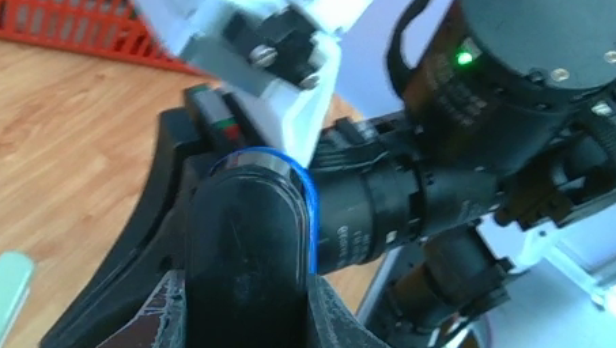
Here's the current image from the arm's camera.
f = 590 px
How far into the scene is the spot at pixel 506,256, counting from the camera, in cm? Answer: 53.2 cm.
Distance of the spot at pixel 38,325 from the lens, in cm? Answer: 43.4 cm.
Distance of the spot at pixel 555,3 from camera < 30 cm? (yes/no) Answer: Yes.
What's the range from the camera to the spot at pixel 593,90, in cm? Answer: 18.2 cm.
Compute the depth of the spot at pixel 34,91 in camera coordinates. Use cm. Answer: 56.7 cm.
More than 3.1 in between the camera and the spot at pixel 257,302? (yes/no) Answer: Yes.
